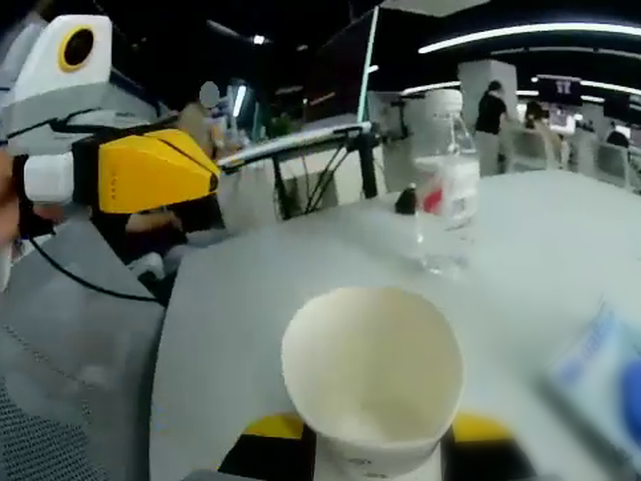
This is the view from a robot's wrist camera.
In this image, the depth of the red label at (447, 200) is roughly 22cm.
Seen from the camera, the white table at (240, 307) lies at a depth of 28cm.
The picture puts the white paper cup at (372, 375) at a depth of 10cm.
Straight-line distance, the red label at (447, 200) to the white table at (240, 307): 22cm.
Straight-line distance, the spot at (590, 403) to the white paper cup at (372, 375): 13cm.
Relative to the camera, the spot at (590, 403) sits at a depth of 8cm.
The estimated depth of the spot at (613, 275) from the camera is 18cm.
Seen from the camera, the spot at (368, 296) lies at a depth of 10cm.
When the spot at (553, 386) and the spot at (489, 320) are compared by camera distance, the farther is the spot at (489, 320).
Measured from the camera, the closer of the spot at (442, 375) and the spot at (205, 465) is the spot at (442, 375).
